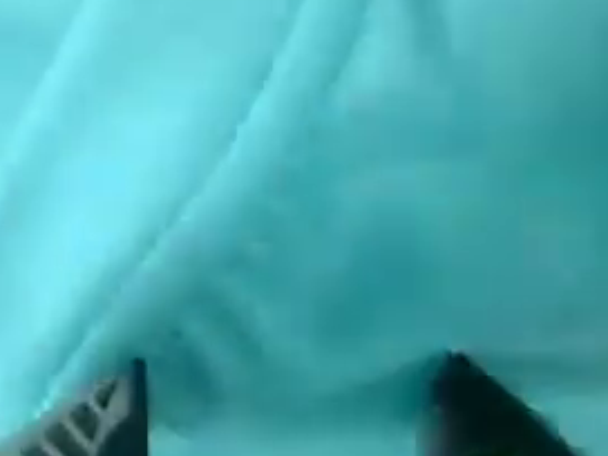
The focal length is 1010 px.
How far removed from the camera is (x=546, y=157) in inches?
5.34

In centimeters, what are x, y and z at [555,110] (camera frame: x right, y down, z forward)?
(3.3, -1.5, 13.4)

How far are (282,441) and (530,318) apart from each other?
0.038 metres

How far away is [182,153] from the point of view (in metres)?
0.131

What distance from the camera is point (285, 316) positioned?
0.137 meters

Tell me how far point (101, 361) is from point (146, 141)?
0.031 meters

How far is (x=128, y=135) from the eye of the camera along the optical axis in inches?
5.16

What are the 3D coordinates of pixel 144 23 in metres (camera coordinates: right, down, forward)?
(-0.020, -0.026, 0.127)

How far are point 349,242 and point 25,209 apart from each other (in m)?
0.044

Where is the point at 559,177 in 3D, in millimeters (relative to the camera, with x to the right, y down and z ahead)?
(34, -7, 136)

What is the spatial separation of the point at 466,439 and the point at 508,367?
0.029 metres

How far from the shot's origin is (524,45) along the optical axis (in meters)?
0.132

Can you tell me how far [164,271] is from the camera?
0.439ft

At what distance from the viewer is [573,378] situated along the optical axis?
14.1cm

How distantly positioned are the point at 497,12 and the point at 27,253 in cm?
6.9

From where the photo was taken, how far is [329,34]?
12.9cm

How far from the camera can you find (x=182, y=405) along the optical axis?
0.141 meters
